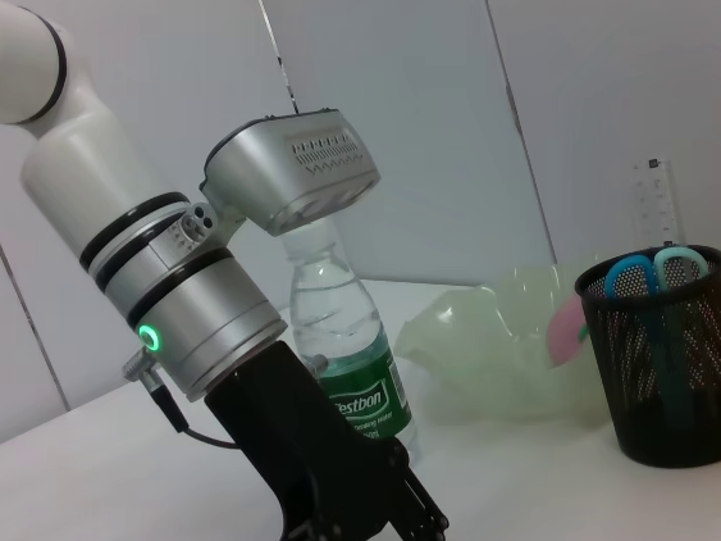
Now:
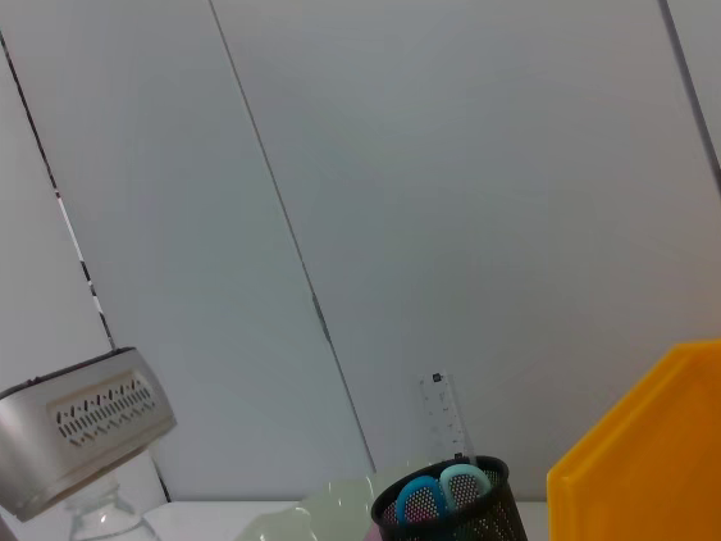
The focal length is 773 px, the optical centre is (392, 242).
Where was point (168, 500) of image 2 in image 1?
hidden
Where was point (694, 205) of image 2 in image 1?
out of view
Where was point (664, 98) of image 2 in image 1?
out of view
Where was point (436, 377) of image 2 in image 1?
[652, 163]
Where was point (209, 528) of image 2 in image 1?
[392, 303]
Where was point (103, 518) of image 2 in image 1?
[320, 271]
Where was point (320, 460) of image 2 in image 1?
[501, 250]
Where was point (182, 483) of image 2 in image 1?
[363, 264]
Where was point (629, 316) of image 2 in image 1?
out of view
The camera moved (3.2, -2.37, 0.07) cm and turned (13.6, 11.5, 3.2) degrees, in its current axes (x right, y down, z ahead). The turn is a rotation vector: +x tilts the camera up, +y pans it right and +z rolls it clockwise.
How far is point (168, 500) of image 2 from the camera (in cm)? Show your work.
In image 1: hidden, so can't triangulate
Estimated depth ≈ 104.6 cm
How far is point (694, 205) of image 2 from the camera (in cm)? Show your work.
In image 1: out of view, so can't triangulate
Estimated depth ≈ 50.3 cm
